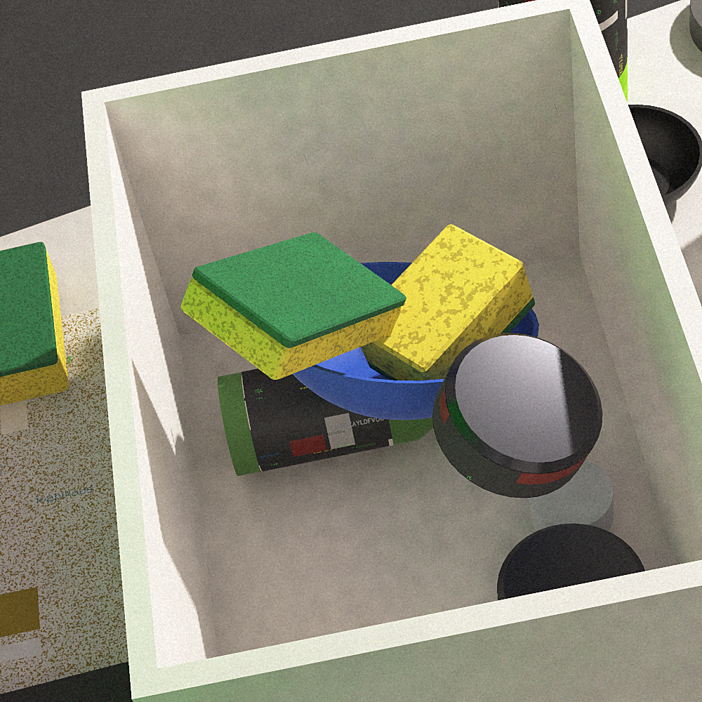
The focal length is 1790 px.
the spot at pixel (535, 325) camera depth: 103.0 cm
shallower of the spot at pixel (604, 339) and the can at (517, 415): the can at (517, 415)
the sponge at (292, 304) depth estimate: 92.4 cm
the spot at pixel (545, 294) depth from viewpoint: 118.7 cm
sensor-to-spot at pixel (371, 341) distance: 97.2 cm
